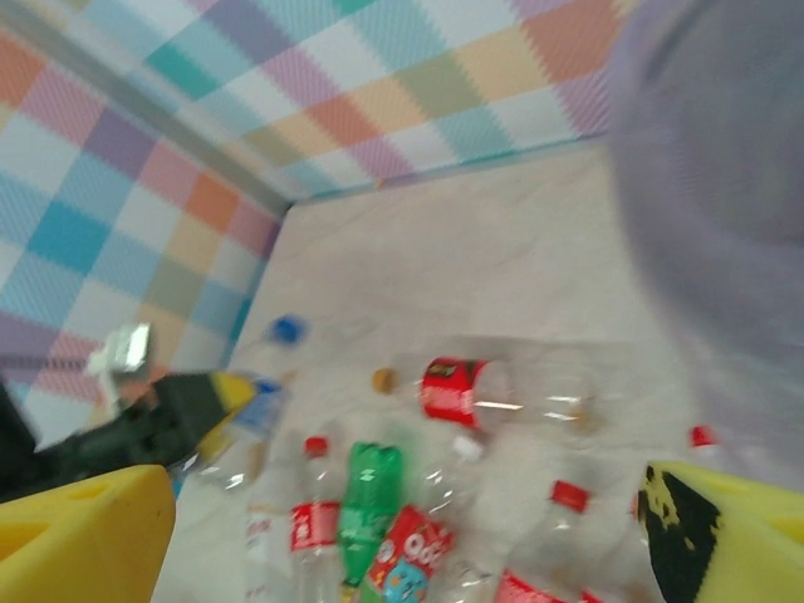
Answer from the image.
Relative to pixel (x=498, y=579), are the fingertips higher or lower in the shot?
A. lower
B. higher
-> B
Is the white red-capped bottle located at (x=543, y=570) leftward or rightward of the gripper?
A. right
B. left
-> A
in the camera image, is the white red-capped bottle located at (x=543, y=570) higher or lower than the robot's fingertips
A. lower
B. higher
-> A
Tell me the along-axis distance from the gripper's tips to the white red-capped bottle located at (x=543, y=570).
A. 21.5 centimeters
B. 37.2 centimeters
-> A
